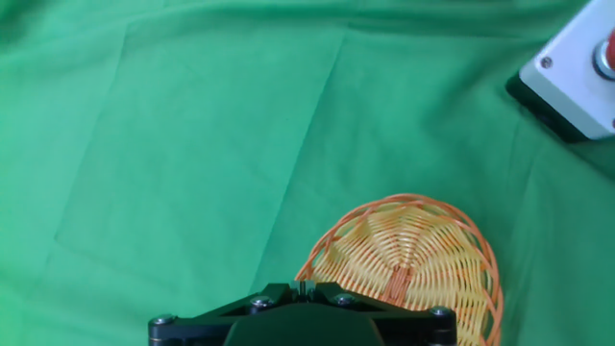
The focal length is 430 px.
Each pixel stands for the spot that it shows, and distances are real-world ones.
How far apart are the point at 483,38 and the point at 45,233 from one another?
407 millimetres

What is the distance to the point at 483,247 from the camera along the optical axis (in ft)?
0.986

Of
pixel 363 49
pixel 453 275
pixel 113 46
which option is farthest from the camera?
pixel 113 46

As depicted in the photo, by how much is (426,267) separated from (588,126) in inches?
5.83

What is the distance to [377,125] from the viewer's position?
0.355 m

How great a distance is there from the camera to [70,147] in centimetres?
38.8

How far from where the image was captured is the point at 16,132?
39.5 cm

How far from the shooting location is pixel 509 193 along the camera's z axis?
13.36 inches

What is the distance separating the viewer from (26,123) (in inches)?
15.53

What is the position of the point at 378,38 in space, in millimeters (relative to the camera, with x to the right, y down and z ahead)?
(56, -107, 358)

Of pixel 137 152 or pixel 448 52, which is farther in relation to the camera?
pixel 137 152

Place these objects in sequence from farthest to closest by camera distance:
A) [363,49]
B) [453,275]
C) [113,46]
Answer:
[113,46]
[363,49]
[453,275]

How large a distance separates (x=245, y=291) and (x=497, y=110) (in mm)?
250

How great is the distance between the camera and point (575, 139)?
32.0 centimetres

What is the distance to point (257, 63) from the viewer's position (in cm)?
37.0

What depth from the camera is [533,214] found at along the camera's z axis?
1.104 ft

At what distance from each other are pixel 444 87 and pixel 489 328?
188 millimetres

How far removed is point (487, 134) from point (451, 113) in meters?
0.032

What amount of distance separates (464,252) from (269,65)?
0.215 m

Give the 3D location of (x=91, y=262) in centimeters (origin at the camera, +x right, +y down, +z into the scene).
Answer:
(-19.0, 8.1, 37.9)

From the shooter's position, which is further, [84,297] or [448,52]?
[84,297]

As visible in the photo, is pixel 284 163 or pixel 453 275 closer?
pixel 453 275

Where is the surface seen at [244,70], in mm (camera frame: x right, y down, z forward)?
(-56, -84, 372)
